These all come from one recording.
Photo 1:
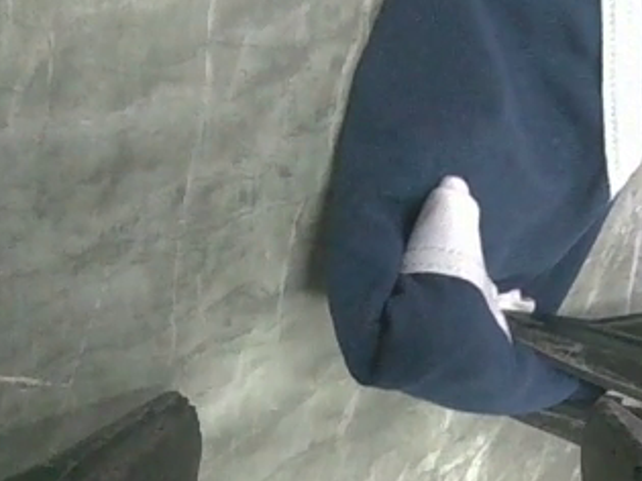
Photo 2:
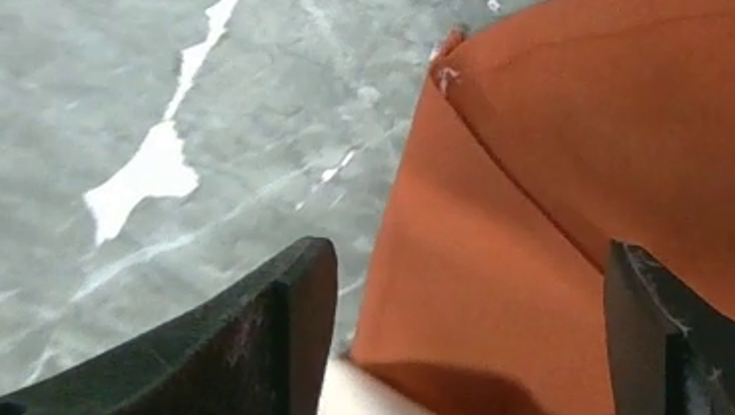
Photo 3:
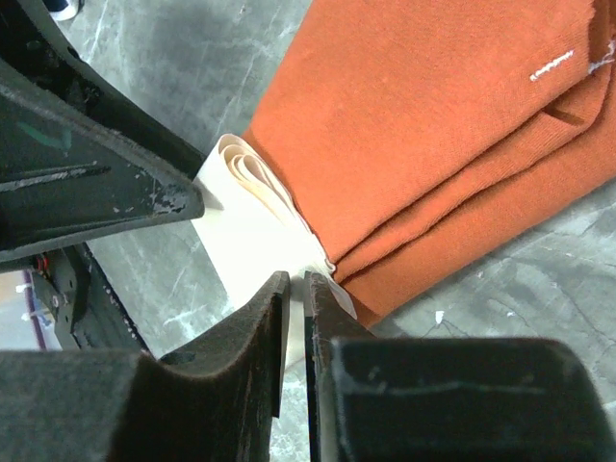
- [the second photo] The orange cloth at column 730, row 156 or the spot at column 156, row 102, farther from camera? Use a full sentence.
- Checking the orange cloth at column 730, row 156 against the spot at column 156, row 102, the farther from the camera turns out to be the spot at column 156, row 102.
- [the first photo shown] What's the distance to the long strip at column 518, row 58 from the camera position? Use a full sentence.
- The range from the camera to the long strip at column 518, row 58 is 6.9 inches.
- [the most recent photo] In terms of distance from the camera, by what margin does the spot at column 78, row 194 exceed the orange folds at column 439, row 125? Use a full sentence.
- From the camera, the spot at column 78, row 194 is more distant than the orange folds at column 439, row 125 by 1.8 inches.
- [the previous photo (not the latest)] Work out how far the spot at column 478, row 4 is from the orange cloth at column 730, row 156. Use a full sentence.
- As the crow flies, the spot at column 478, row 4 to the orange cloth at column 730, row 156 is 2.3 inches.
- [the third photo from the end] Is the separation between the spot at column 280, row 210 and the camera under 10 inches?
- Yep
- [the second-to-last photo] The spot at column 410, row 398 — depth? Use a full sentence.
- The spot at column 410, row 398 lies at roughly 8.2 inches from the camera.
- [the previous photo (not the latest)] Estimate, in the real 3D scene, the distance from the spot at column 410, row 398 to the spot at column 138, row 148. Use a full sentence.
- The Euclidean distance from the spot at column 410, row 398 to the spot at column 138, row 148 measures 3.3 inches.
